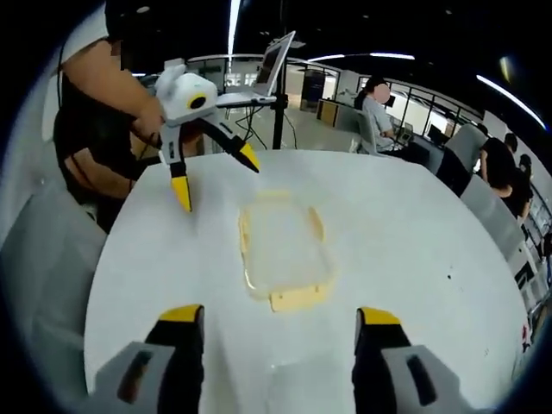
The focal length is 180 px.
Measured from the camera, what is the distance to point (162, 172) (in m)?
0.38

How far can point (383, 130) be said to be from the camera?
113.0 centimetres

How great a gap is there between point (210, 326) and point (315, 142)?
3.03 m

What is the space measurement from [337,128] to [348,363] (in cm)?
443.0

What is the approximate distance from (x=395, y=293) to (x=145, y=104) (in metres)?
0.48

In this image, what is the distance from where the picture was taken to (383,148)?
1248mm

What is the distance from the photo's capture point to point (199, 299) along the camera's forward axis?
17.4 centimetres

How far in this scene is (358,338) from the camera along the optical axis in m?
0.08

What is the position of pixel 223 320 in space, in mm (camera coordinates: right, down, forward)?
(-55, 104, 161)

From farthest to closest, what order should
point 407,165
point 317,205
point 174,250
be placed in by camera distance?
point 407,165 > point 317,205 > point 174,250

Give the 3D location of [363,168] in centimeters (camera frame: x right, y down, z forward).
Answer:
(25.6, -15.2, 47.8)

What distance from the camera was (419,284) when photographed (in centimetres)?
20.0

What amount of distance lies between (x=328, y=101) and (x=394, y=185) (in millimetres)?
4241

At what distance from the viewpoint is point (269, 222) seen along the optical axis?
27.4 cm

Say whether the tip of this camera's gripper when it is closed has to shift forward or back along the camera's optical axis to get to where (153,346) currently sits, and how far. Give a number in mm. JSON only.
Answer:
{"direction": "back", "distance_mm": 76}

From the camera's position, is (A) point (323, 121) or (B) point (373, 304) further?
(A) point (323, 121)

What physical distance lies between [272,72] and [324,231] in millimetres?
518

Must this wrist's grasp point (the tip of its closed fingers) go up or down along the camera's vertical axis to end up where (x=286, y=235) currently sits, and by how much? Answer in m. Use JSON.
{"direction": "up", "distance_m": 0.034}

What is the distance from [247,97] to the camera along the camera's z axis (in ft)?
1.55

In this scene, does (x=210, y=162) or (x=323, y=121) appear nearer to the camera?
(x=210, y=162)

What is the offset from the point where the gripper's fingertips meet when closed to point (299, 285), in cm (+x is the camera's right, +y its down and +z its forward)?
(1.5, 2.0, 7.2)

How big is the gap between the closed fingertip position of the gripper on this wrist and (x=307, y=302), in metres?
0.07

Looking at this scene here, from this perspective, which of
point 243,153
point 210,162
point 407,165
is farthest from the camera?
point 407,165

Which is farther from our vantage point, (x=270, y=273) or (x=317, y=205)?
(x=317, y=205)

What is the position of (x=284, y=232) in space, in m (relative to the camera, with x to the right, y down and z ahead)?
(0.011, 0.018, 0.261)

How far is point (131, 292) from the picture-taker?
0.16 meters

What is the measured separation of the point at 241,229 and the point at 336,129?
4.34 metres
